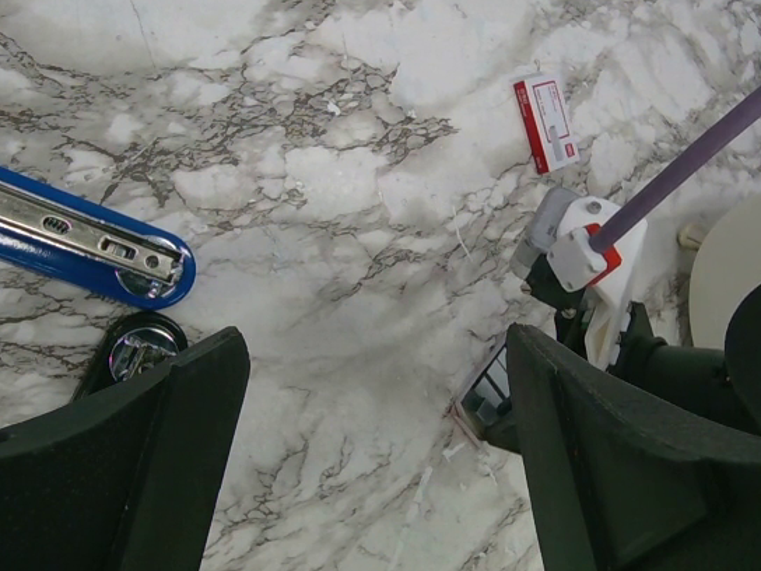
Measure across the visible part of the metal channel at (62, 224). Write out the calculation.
Physical size ≈ 1.5 cm
Edges: (55, 245), (69, 209)
Size in pixels = √((69 - 55)² + (245 - 209)²) = 39 px
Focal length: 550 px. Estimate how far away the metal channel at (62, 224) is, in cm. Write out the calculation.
Depth = focal length · physical size / size in pixels = 550 · 1.5 / 39 = 21.2 cm
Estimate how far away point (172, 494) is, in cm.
10.0
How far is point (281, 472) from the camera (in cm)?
28.5
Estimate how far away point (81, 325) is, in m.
0.237
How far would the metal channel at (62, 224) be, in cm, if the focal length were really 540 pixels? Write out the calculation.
Depth = focal length · physical size / size in pixels = 540 · 1.5 / 39 = 20.8 cm
